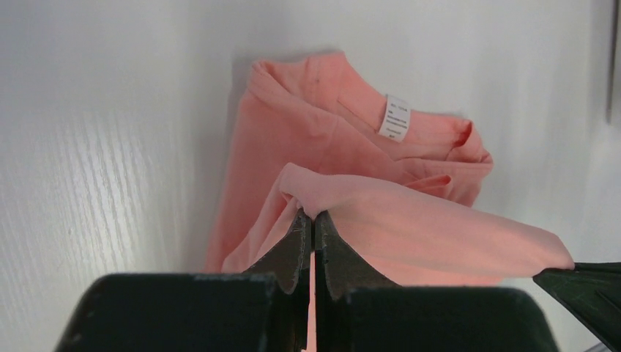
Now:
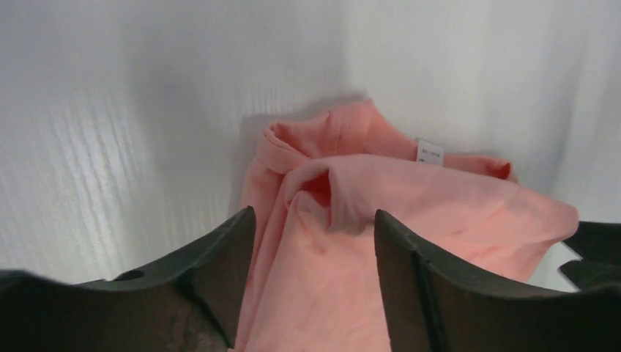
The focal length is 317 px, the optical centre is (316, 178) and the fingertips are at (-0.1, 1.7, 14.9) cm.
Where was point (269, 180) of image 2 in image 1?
[258, 106]
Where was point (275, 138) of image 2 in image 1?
[262, 72]
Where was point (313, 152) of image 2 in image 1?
[293, 89]
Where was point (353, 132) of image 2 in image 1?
[328, 79]
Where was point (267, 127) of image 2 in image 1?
[255, 62]
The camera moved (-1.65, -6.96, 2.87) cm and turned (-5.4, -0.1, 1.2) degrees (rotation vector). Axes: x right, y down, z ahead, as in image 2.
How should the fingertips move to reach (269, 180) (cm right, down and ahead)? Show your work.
Same point in image 1: (258, 106)
Lens distortion: small
With the camera's turn undone = (258, 106) rotated by (5.4, 0.1, -1.2) degrees = (255, 75)
Disparity in y = 75 − 180 = -105 px
Pixels from centre = 75 − 178 = -103 px
Depth = (focal length × move down − pixels from centre × move ahead) ÷ disparity = (317 × (-6.96) − (-103) × 2.87) ÷ (-105) = (-2206.32 − (-295.61)) ÷ (-105) = -1910.71 ÷ (-105) = 18.2 cm
Right of the camera = (x − centre x) × depth ÷ focal length = (269 − 316) × 18.2 ÷ 317 = -2.7 cm
Down from the camera = (y − centre y) × depth ÷ focal length = (180 − 178) × 18.2 ÷ 317 = 0.1 cm
From the fingertips = (right, down, depth) − fingertips = (-2.7, 0.1, 18.2) − (-0.1, 1.7, 14.9) = (-2.6, -1.6, 3.3) cm
Would closing now pinch that exact spot? no
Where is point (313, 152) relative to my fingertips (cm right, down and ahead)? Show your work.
Same point in image 1: (293, 89)
Lens distortion: small
With the camera's turn undone = (293, 89) rotated by (5.4, 0.1, -1.2) degrees = (291, 56)
Disparity in y = 56 − 152 = -96 px
Pixels from centre = 56 − 178 = -122 px
Depth = (focal length × move down − pixels from centre × move ahead) ÷ disparity = (317 × (-6.96) − (-122) × 2.87) ÷ (-96) = (-2206.32 − (-350.14)) ÷ (-96) = -1856.18 ÷ (-96) = 19.3 cm
Right of the camera = (x − centre x) × depth ÷ focal length = (313 − 316) × 19.3 ÷ 317 = -0.2 cm
Down from the camera = (y − centre y) × depth ÷ focal length = (152 − 178) × 19.3 ÷ 317 = -1.6 cm
From the fingertips = (right, down, depth) − fingertips = (-0.2, -1.6, 19.3) − (-0.1, 1.7, 14.9) = (-0.1, -3.3, 4.4) cm
Would closing now pinch that exact spot? no
